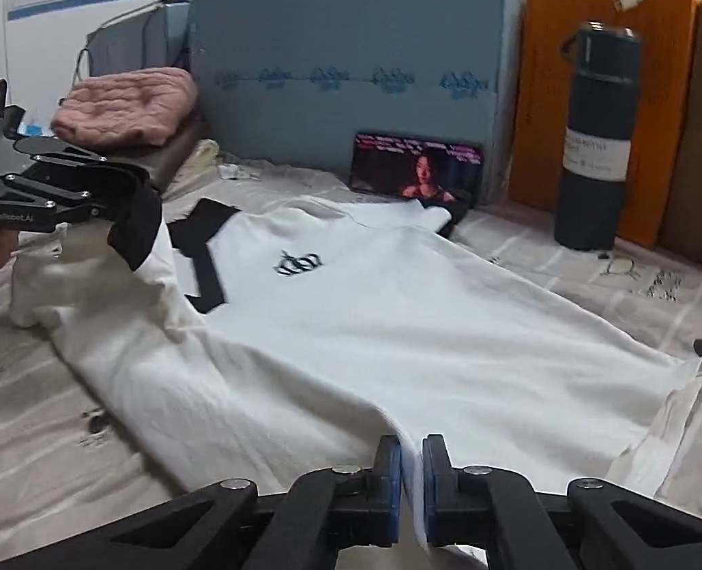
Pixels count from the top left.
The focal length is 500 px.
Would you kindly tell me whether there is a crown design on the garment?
Yes, there is.
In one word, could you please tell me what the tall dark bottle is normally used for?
Drinking
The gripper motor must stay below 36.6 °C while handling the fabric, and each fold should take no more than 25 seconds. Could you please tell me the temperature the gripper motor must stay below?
36.6 °C
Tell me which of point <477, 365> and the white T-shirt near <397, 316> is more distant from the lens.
the white T-shirt near <397, 316>
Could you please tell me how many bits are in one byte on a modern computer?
Eight bits
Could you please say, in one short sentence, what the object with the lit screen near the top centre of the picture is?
It is a phone or small tablet.
